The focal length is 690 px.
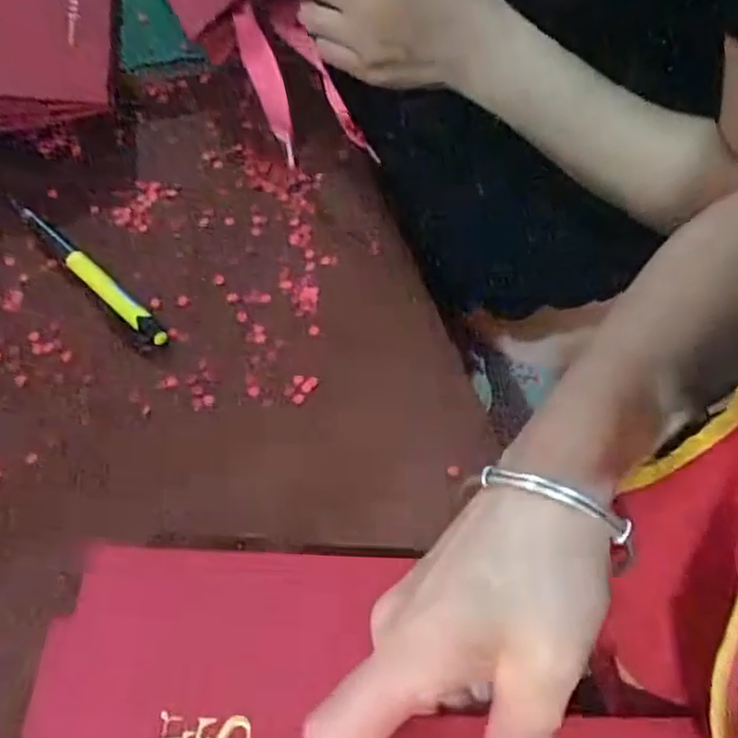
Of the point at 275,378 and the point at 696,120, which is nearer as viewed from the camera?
the point at 275,378

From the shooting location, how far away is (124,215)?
1.275ft

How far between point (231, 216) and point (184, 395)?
0.11 metres

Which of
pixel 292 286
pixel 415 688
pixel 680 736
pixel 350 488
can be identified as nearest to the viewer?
pixel 415 688

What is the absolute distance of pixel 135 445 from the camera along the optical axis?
0.32m

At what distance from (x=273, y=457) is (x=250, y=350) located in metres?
0.06

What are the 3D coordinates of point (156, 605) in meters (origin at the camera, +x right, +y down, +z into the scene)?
(-0.079, 0.088, 0.257)

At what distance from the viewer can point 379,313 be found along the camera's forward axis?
1.160 feet

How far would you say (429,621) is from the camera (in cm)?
19.9

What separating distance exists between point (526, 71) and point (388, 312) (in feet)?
0.56

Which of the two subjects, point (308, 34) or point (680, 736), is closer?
point (680, 736)

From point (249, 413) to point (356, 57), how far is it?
217 millimetres

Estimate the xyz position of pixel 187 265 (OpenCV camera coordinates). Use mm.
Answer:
(-97, -56, 371)

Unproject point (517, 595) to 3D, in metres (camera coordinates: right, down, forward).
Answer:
(0.044, 0.067, 0.203)

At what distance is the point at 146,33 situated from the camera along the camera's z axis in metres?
0.43

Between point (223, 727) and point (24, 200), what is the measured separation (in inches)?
11.79

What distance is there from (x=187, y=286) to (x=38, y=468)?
0.12 m

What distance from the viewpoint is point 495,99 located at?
16.22 inches

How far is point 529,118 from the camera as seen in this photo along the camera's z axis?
0.42 metres

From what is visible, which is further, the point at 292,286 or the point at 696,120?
the point at 696,120

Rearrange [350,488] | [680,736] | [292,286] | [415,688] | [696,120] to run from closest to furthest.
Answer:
[415,688], [680,736], [350,488], [292,286], [696,120]

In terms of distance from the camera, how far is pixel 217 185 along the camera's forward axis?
0.40 metres

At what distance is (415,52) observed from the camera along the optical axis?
0.40 m
